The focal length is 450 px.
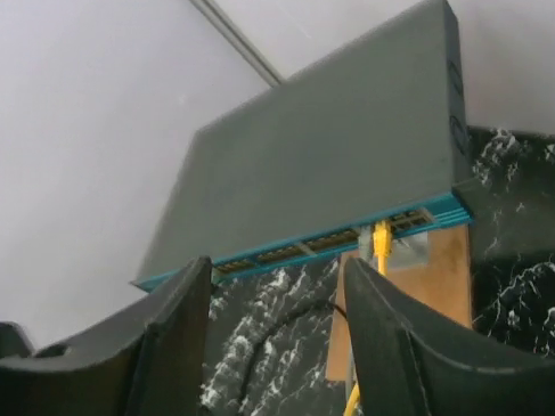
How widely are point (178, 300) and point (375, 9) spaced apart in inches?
26.31

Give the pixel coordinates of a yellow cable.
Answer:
(381, 235)

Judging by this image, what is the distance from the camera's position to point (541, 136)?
682 mm

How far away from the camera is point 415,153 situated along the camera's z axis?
0.380m

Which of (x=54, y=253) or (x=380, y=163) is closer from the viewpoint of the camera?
(x=380, y=163)

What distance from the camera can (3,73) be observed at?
80.7 centimetres

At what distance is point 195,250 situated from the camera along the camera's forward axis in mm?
547

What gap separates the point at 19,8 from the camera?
0.795 m

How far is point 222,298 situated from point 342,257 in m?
0.318

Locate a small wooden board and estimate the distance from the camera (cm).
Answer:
[449, 271], 64.8 cm

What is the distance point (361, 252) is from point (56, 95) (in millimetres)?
738

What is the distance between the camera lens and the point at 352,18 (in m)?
0.718

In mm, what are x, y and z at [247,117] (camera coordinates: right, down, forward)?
(-43, -131, 651)

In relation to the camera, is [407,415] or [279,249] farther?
[279,249]

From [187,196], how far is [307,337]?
1.067ft

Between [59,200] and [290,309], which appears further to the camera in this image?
[59,200]

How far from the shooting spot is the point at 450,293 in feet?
2.064

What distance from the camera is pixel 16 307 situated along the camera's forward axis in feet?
2.997

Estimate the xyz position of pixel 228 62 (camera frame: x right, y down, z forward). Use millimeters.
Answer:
(-113, -335, 1026)
